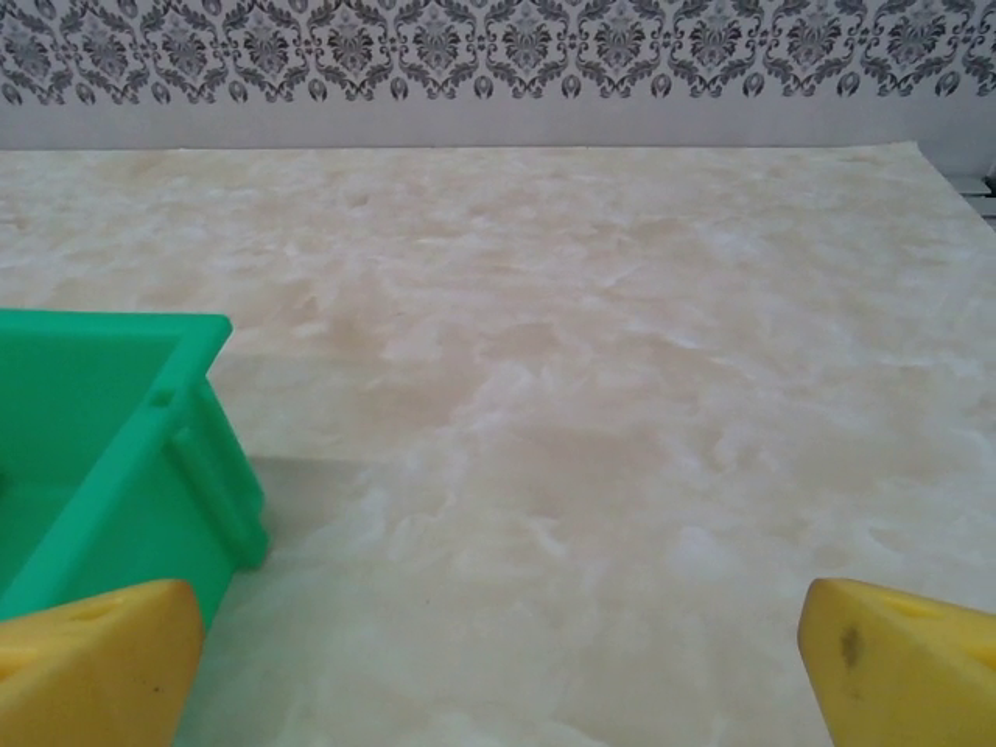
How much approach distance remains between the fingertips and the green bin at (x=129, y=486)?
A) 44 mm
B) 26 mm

A

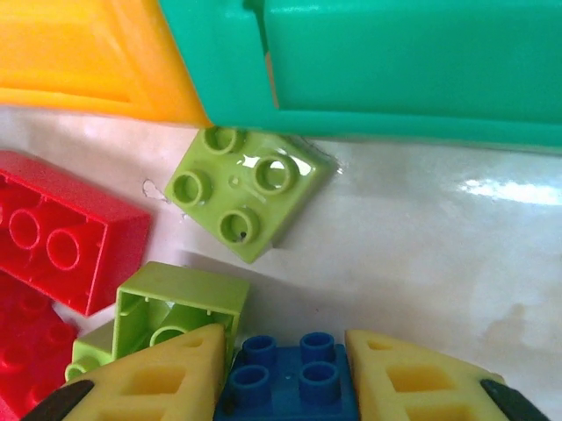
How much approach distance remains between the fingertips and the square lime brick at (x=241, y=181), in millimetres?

13 mm

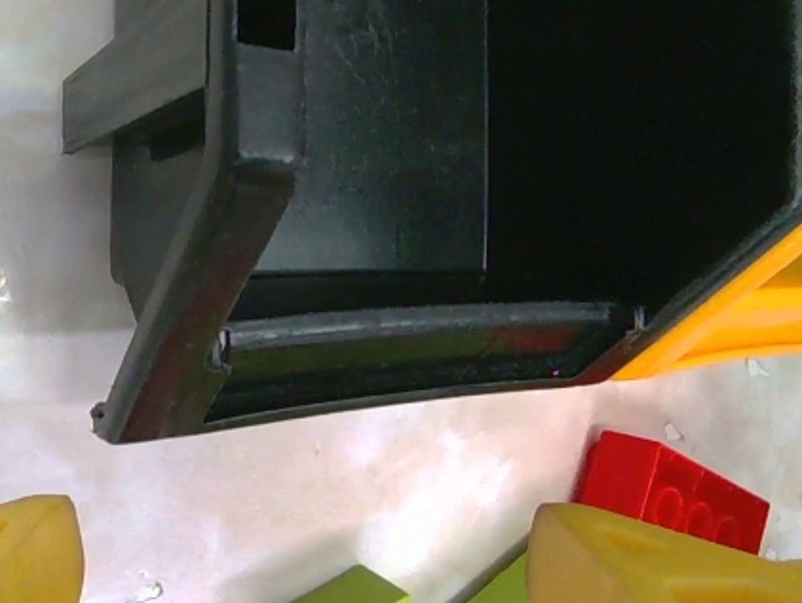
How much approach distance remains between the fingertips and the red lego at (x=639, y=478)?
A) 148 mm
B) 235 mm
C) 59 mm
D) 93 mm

D

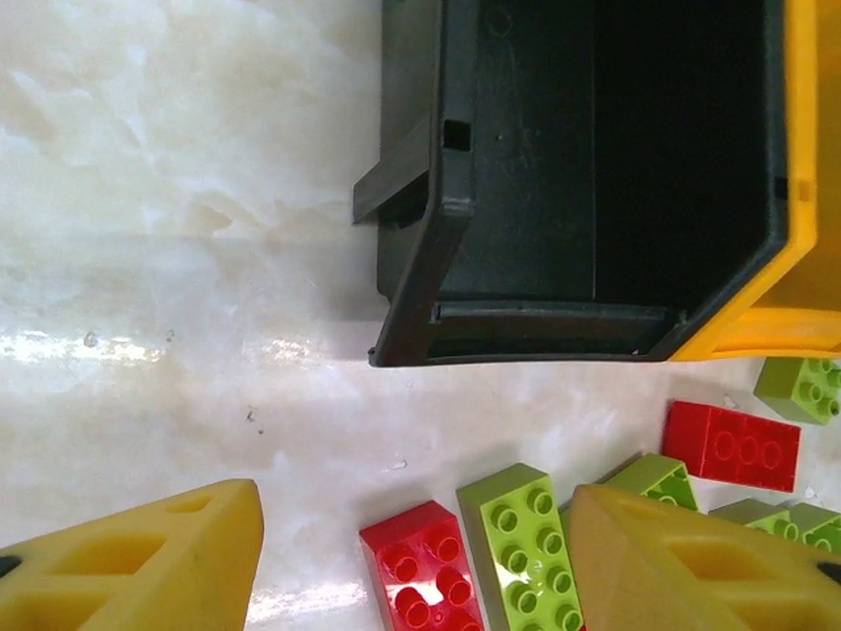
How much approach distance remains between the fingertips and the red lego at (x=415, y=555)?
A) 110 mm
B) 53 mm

B

